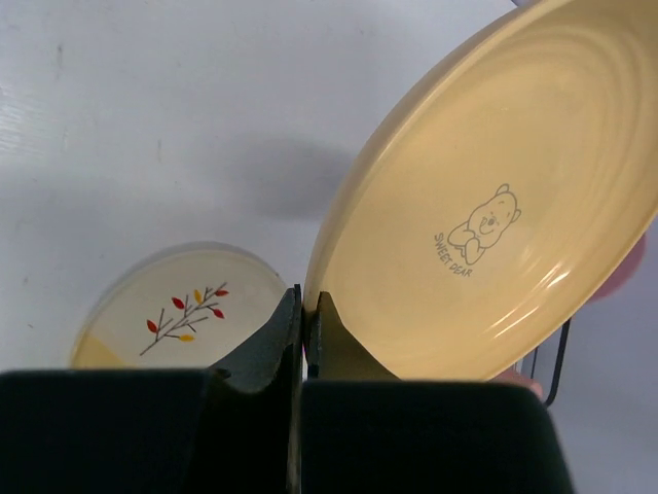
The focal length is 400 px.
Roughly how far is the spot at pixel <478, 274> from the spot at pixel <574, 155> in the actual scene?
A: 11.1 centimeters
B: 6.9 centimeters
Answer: B
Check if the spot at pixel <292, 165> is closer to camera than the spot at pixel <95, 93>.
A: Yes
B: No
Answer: B
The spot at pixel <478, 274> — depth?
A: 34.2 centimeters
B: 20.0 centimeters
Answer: B
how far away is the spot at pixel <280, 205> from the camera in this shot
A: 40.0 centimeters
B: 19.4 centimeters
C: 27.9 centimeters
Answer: A
